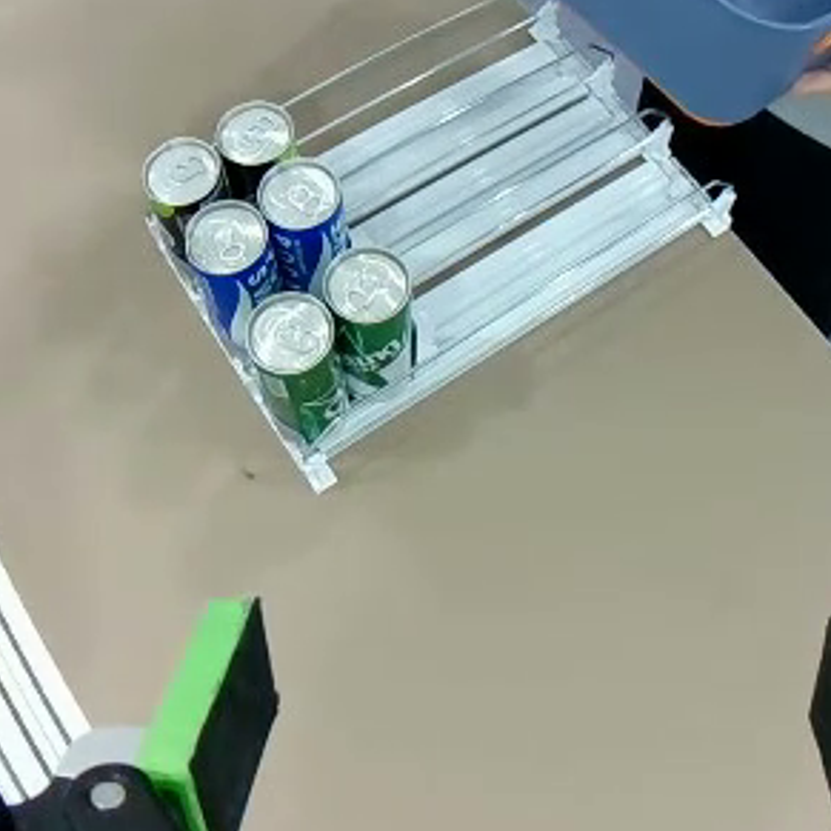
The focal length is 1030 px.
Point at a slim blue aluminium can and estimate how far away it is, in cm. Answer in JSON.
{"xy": [227, 238], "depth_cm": 59.8}
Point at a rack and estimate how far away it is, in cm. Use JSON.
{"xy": [512, 181], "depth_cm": 79.1}
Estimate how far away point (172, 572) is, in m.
0.66
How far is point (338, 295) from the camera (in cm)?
59.2
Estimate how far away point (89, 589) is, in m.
0.65
